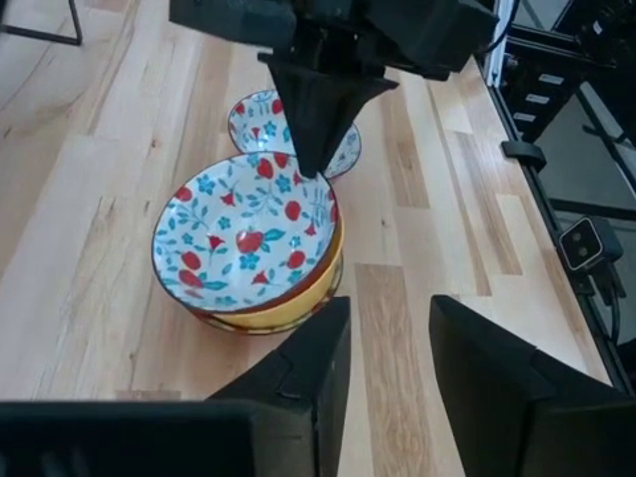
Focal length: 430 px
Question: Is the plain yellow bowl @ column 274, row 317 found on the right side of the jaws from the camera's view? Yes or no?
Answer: No.

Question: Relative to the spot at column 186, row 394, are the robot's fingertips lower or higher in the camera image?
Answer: Higher.

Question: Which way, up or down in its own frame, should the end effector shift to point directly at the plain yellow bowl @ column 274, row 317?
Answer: Down.

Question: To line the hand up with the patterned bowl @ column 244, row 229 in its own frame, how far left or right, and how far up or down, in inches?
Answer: Left: 3.7 in, then down: 1.7 in.

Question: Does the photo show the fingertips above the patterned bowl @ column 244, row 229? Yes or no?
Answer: No.

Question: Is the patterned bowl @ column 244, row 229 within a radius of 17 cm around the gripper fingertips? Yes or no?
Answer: No.

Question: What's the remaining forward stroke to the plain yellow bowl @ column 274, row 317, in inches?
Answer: Approx. 5.4 in.

